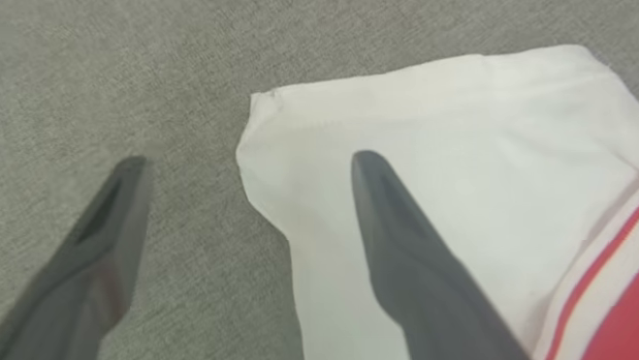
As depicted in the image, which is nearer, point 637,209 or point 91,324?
point 91,324

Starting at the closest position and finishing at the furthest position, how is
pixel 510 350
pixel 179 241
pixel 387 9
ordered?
pixel 510 350 < pixel 179 241 < pixel 387 9

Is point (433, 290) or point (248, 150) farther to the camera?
point (248, 150)

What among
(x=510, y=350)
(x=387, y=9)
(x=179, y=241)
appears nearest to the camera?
(x=510, y=350)

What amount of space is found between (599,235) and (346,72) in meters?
0.106

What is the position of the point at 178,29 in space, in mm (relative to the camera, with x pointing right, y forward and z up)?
(-57, 197, 61)

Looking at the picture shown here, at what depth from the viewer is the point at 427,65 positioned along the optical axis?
0.630 ft

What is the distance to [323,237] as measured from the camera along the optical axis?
0.586 feet

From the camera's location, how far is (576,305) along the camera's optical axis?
0.591 ft

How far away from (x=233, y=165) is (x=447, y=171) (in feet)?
0.251

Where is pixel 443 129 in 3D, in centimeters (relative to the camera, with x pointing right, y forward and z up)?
(4.5, 18.7, 1.9)

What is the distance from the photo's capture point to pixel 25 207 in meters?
0.179

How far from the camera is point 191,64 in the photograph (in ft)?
0.634

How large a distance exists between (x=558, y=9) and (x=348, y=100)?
9.4 cm

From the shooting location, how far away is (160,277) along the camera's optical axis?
0.575 feet

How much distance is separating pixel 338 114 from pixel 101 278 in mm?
124

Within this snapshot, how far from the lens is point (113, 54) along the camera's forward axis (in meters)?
0.195

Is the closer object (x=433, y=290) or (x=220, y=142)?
(x=433, y=290)

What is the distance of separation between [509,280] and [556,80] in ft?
0.247

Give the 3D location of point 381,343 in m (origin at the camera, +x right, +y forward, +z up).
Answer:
(0.020, 0.174, -0.053)

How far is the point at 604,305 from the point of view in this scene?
0.594 feet

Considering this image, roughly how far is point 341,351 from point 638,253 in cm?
10.9

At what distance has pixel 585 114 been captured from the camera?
189 millimetres
